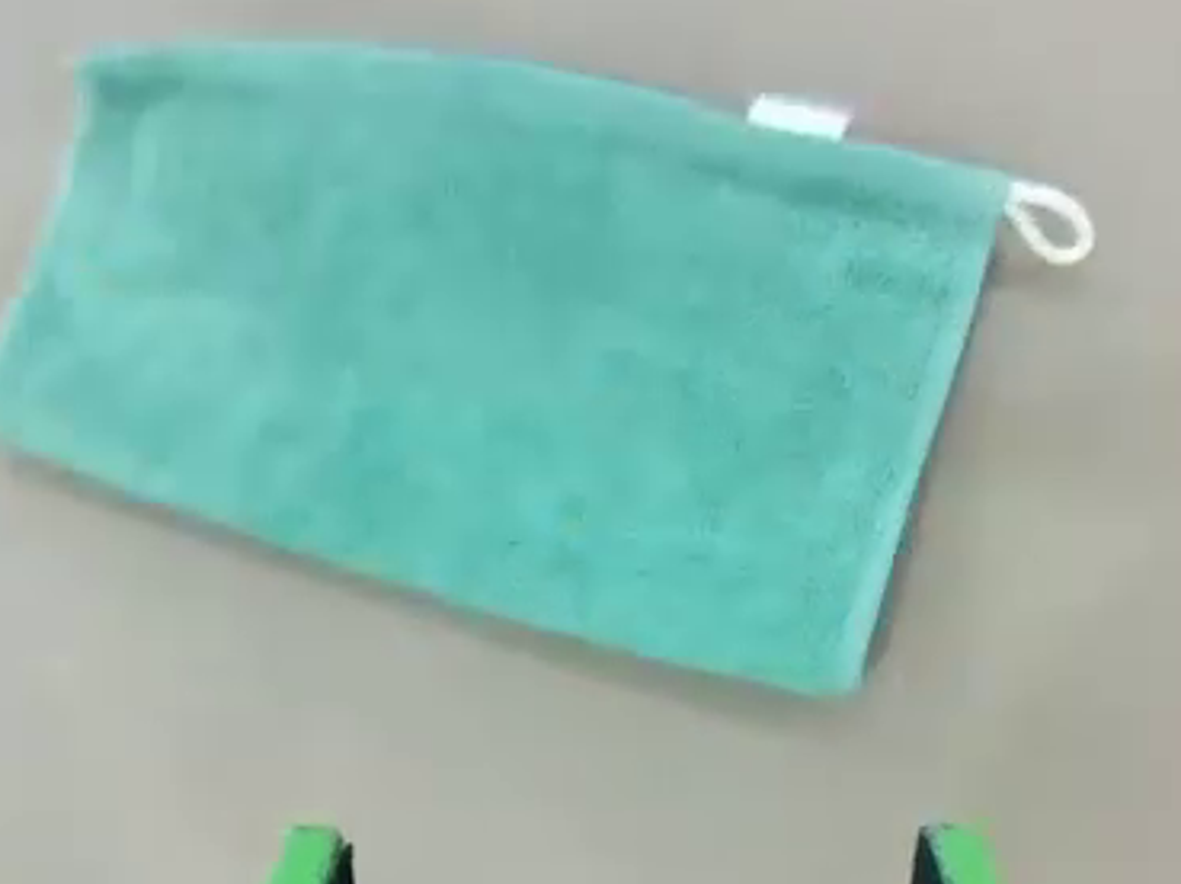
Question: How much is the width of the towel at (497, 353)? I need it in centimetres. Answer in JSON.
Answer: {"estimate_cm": 17.9}

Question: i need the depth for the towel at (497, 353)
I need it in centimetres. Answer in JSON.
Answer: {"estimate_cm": 36.8}

